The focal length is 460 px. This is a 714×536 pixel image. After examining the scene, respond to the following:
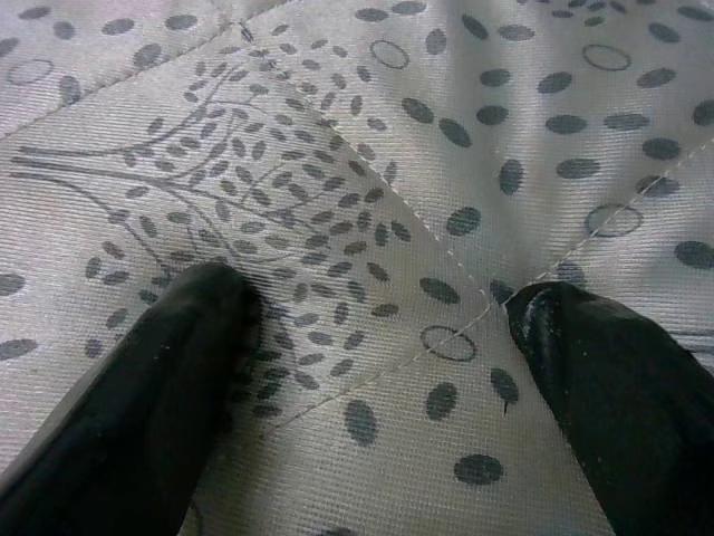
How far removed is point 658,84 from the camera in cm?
11.4

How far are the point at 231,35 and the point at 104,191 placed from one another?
0.057 metres

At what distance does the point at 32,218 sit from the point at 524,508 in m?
0.118

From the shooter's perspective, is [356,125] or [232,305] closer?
[232,305]

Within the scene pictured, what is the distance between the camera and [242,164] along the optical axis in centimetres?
10.6

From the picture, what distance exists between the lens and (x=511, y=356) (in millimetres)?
93

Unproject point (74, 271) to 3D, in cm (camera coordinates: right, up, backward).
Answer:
(-6.1, -0.1, -9.5)

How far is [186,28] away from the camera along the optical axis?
12.4 centimetres

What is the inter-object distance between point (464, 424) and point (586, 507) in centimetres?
2.6

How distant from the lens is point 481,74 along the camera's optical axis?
0.382 ft

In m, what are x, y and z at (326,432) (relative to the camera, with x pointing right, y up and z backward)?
(-0.006, -0.031, -0.084)

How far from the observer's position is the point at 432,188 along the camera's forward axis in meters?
0.104

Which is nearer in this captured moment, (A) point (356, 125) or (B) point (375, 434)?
(B) point (375, 434)

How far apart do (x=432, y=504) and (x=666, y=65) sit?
123 mm

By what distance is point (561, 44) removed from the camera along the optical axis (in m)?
0.119

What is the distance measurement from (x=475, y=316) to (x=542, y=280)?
1.7 cm

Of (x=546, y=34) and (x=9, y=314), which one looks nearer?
(x=9, y=314)

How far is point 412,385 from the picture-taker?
0.287 ft

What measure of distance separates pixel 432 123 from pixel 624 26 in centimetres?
6.5

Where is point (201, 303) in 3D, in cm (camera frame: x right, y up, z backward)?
(-2.7, -0.6, -7.7)

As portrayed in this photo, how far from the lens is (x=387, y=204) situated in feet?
0.342
